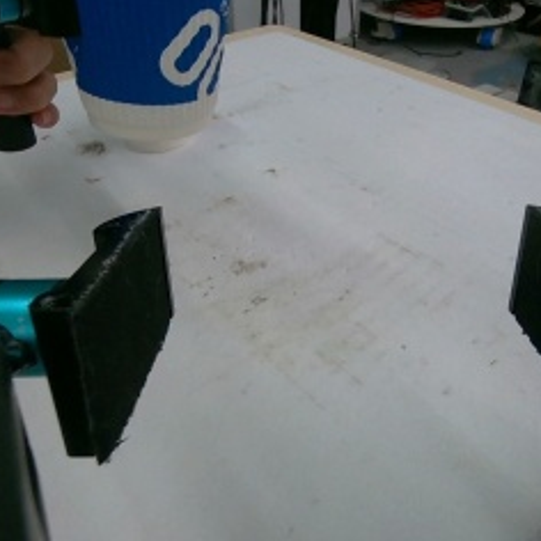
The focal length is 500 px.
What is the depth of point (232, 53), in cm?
61.3
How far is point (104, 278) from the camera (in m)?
0.078
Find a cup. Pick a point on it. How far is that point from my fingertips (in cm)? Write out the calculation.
Where the fingertips would meet: at (342, 294), depth ≈ 11.2 cm
Cup: at (145, 49), depth ≈ 18.8 cm
Forward = object depth - fingertip depth = 18.8 - 11.2 = 7.6 cm
Right of the fingertips ≈ -6.8 cm
Down from the fingertips ≈ -8.8 cm
Total distance = sqrt(forward^2 + right^2 + down^2) = sqrt(7.6^2 + (-6.8)^2 + (-8.8)^2) = 13.5 cm
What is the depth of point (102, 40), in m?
0.186
